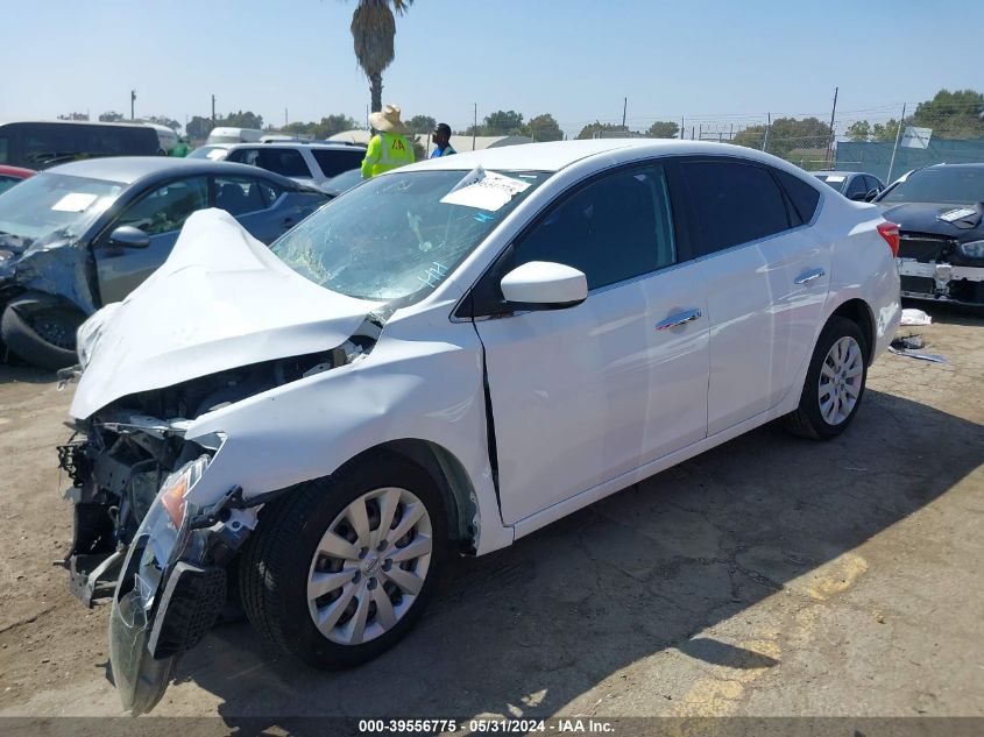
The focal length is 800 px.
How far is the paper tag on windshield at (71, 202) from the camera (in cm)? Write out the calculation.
Edge pixels: (51, 209), (97, 196)
True size: about 39.8 cm
Size in pixels = sqrt((97 - 51)^2 + (209 - 196)^2) = 48 px
Depth = focal length * true size / size in pixels = 800 * 39.8 / 48 = 663.3 cm
